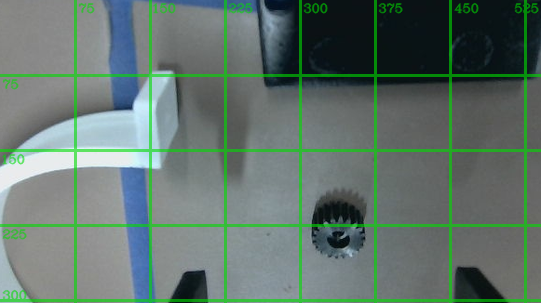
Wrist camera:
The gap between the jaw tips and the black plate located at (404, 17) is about 9.7 centimeters.
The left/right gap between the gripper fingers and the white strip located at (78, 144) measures 8.5 centimeters to the left.
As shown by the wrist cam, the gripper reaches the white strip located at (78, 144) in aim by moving up.
